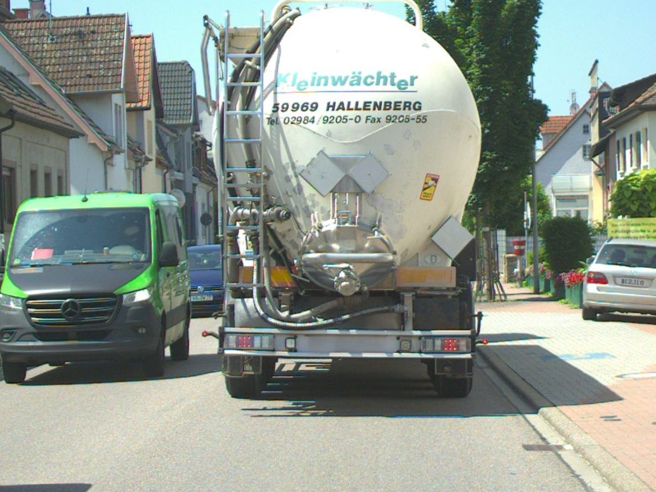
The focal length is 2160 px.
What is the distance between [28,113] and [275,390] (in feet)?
94.6

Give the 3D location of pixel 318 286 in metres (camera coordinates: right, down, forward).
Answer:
(-0.08, 0.37, 19.82)

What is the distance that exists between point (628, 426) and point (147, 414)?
4.90 m

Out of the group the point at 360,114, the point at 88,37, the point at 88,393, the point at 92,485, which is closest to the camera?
the point at 92,485

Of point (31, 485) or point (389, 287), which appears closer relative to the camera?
point (31, 485)

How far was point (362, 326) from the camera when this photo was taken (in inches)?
759

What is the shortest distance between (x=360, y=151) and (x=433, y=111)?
2.46ft

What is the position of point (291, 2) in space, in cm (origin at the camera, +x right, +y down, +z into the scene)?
(-33, -222, 1984)

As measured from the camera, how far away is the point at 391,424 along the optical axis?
18802mm

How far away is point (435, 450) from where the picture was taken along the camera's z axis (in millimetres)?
16467

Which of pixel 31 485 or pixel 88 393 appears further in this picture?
pixel 88 393

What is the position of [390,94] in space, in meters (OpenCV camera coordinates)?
(0.55, -1.33, 19.19)

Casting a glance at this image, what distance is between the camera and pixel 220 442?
17245 mm

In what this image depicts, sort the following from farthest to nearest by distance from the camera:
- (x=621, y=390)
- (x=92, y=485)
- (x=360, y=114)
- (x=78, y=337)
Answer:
(x=78, y=337)
(x=621, y=390)
(x=360, y=114)
(x=92, y=485)

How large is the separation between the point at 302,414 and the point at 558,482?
599cm

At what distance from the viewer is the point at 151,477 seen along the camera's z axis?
14565mm

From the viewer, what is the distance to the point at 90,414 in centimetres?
2078

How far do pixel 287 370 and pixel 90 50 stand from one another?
48.9 m

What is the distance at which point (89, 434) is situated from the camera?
1834 centimetres

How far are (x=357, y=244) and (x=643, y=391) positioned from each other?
4014 millimetres

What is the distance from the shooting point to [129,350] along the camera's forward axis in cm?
2600

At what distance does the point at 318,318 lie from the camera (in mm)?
19407
